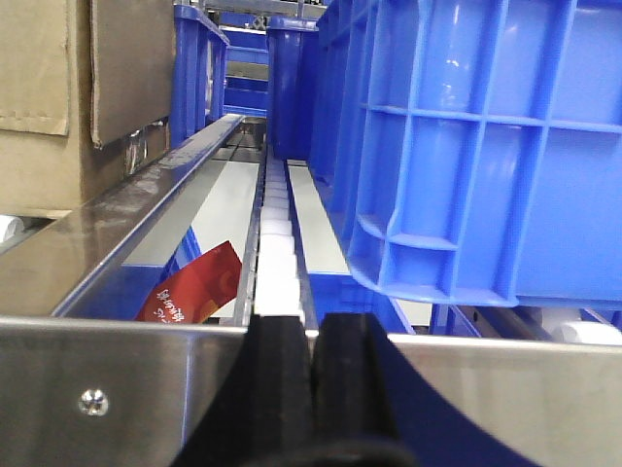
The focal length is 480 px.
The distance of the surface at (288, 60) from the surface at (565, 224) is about 440 mm.
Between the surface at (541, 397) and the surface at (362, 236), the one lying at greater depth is the surface at (362, 236).
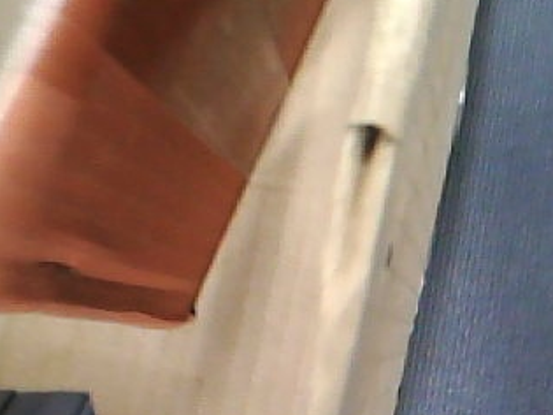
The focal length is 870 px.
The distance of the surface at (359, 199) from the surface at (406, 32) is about 28 mm.
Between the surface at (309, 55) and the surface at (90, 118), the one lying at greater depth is the surface at (309, 55).
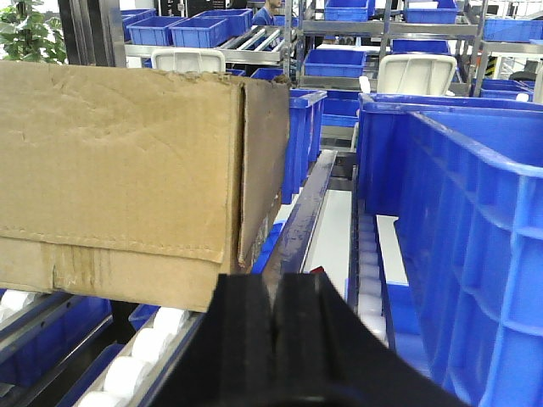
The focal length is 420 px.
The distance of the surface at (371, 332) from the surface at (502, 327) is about 161 mm.
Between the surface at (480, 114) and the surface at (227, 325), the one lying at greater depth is the surface at (480, 114).
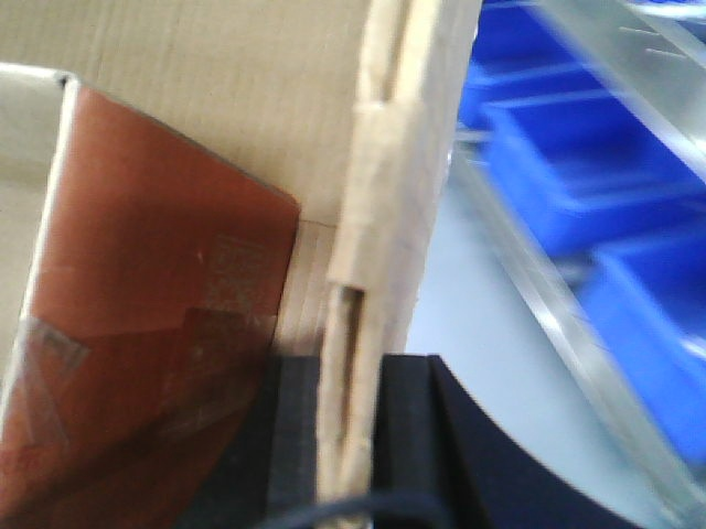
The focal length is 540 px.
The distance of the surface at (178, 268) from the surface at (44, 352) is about 46 mm.
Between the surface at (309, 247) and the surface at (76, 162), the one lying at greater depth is the surface at (309, 247).
